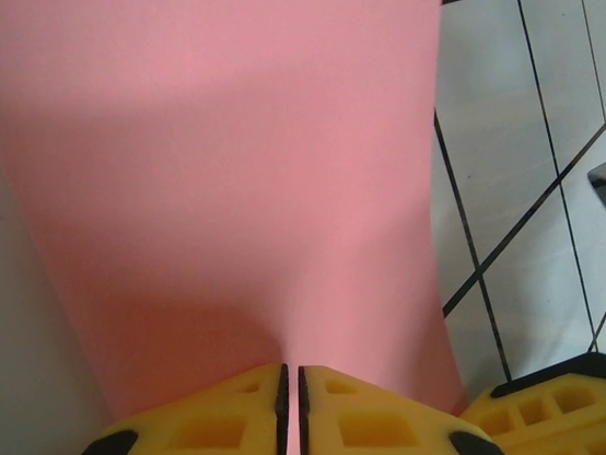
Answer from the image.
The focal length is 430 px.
farther from camera: the spot at (190, 335) than the spot at (317, 189)?
A: Yes
B: No
-> B
Range to the spot at (34, 151)?
A: 1.5 cm
B: 3.2 cm
C: 6.8 cm
-> C
Where along the depth axis is the spot at (261, 158), counting from the camera?
A: 14.1 cm
B: 9.5 cm
-> B
Can you tell how far the spot at (164, 38) is from the camera?
A: 16.8 cm
B: 3.6 cm
C: 7.7 cm
D: 36.6 cm
-> C
How far is the spot at (162, 36) from me, looking through this camera?
A: 11.5 cm
B: 25.7 cm
C: 7.7 cm
D: 17.2 cm
-> C
